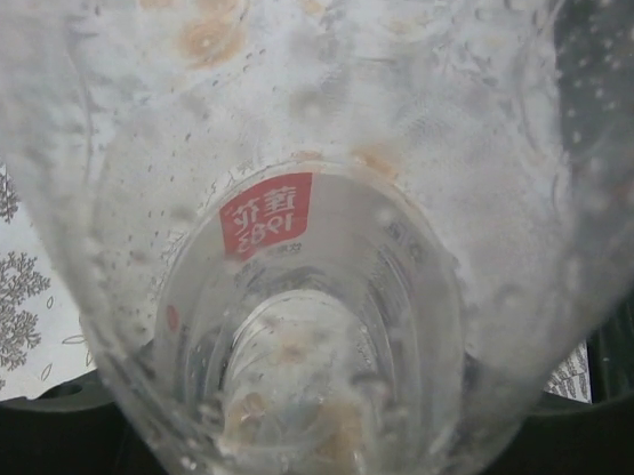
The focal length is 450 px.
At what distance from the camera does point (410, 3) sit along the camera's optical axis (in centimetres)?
32.5

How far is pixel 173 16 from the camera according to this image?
291mm

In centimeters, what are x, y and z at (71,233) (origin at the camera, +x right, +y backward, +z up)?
(-13.3, -23.8, 0.2)

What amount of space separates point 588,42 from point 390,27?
0.142m

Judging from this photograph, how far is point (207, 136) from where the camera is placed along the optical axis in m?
0.274

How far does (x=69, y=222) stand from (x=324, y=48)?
19.1cm

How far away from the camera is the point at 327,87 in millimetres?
290

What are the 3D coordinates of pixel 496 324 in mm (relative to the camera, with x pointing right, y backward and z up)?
(91, -227, -44)

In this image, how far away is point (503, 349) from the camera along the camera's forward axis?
223mm

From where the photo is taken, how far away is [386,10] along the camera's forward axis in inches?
12.62

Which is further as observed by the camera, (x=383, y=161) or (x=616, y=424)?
(x=383, y=161)

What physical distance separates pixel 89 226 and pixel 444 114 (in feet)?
0.753

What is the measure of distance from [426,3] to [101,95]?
233mm

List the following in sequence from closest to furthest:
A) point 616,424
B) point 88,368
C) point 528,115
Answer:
point 616,424 < point 88,368 < point 528,115

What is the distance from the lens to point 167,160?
26.6cm

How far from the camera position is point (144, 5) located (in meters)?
0.291

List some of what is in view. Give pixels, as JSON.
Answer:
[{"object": "clear bottle", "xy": [317, 202]}]

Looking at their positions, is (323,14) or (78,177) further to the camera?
(323,14)
